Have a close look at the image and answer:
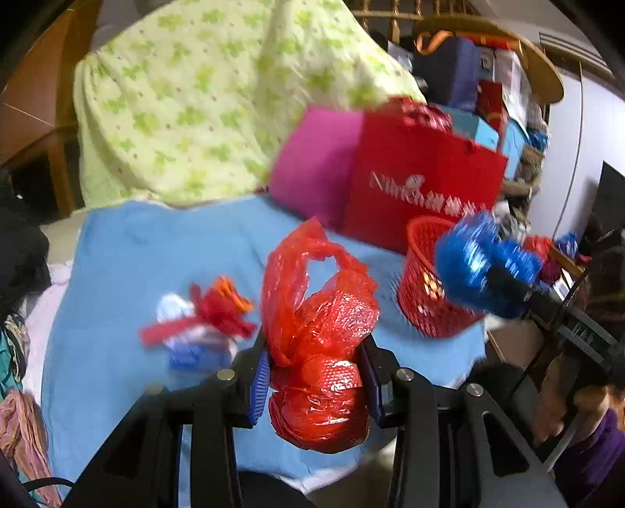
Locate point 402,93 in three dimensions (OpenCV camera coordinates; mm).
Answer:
(306, -586, 604)

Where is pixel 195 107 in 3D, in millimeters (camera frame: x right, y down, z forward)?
(-500, -691, 774)

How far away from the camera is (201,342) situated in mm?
289

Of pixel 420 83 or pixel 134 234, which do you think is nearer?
pixel 134 234

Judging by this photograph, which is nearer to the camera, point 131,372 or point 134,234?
point 131,372

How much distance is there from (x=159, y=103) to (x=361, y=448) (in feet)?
4.055

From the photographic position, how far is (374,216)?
1.784 ft

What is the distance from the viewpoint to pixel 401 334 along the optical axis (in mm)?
379

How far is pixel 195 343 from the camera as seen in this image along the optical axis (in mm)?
286

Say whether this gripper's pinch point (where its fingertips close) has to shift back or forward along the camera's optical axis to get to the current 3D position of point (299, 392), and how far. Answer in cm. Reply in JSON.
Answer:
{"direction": "back", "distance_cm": 4.4}

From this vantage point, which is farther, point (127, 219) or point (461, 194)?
point (127, 219)

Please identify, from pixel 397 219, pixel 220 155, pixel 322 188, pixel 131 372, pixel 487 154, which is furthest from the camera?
pixel 220 155

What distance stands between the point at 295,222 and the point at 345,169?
0.208 meters

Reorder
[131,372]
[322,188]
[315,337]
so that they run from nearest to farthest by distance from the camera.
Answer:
[315,337]
[131,372]
[322,188]

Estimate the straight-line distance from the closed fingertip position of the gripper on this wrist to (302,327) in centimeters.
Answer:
3.0

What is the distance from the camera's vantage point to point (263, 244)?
558 millimetres

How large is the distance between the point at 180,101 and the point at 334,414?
1150mm

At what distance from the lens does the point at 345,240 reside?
23.98 inches

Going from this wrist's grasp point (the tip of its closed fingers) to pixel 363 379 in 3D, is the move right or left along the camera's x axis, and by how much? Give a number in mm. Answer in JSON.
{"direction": "right", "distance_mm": 22}

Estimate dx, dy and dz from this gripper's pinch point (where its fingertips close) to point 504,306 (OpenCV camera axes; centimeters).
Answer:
(15.0, -0.5, 1.0)

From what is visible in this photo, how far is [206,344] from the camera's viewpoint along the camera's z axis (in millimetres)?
288

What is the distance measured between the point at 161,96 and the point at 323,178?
82.4 centimetres

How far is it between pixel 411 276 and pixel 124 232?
2.405ft

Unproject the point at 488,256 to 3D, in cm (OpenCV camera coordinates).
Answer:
(13.8, -0.9, 14.9)

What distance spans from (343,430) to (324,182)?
599mm

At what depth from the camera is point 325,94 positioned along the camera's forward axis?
27.47 inches

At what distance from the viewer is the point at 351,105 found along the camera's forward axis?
682 millimetres
